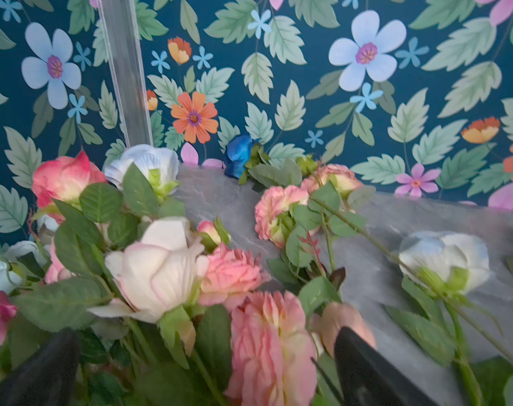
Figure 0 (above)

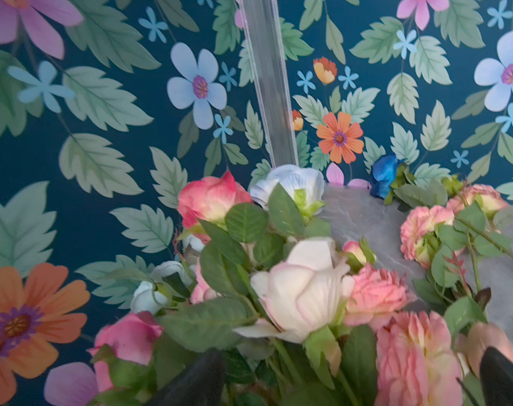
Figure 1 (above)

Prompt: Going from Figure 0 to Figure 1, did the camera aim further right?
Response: no

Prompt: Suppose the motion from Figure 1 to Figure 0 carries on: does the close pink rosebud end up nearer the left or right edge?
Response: left

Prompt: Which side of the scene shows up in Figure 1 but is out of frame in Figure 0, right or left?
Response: left

